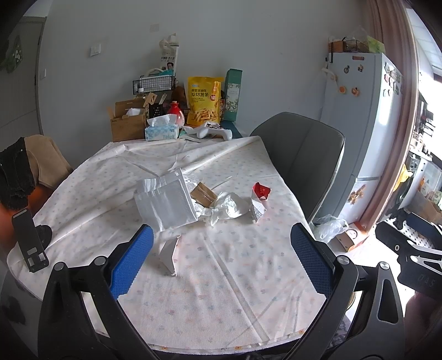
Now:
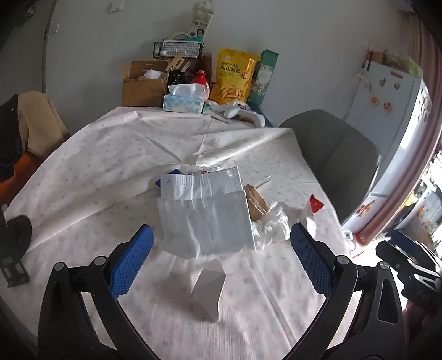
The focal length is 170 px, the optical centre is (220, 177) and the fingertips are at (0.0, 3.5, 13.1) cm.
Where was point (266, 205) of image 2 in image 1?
[214, 194]
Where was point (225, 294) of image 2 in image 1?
[183, 257]
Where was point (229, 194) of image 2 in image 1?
[171, 183]
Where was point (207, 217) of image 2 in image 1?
[162, 201]
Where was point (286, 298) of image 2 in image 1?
[234, 262]
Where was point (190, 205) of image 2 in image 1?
[151, 194]
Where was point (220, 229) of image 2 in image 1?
[171, 207]
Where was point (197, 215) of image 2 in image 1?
[156, 200]
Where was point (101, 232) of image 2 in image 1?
[103, 226]
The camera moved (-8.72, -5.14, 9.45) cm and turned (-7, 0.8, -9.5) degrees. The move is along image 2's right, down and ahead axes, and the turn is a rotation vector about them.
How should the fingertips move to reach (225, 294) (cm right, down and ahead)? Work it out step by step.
In image 1: (183, 257)
Lens distortion: too large to triangulate
Depth ≈ 16.6 cm
Right of the camera ≈ 0.6 cm
Down from the camera ≈ 13.7 cm
From the fingertips = (right, down, depth) − fingertips = (0.6, 13.7, 16.6) − (0.0, 3.5, 13.1) = (0.6, 10.2, 3.5) cm
Between the fingers? no
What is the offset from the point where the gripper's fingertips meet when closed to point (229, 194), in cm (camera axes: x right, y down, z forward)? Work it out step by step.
In image 1: (171, 183)
Lens distortion: small
Without the rotation = (171, 183) rotated by (7, -0.8, 9.5) degrees = (170, 154)
Parallax in x = 170 − 229 = -59 px
Pixels from centre = 170 − 220 = -50 px
Depth = (focal length × move right − pixels from centre × move ahead) ÷ parallax = (170 × (-8.72) − (-50) × 9.45) ÷ (-59) = (-1482.4 − (-472.5)) ÷ (-59) = -1009.9 ÷ (-59) = 17.1 cm
Right of the camera = (x − centre x) × depth ÷ focal length = (229 − 220) × 17.1 ÷ 170 = 0.9 cm
Down from the camera = (y − centre y) × depth ÷ focal length = (194 − 177) × 17.1 ÷ 170 = 1.7 cm
From the fingertips = (right, down, depth) − fingertips = (0.9, 1.7, 17.1) − (0.0, 3.5, 13.1) = (0.9, -1.8, 4.0) cm
Between the fingers? no
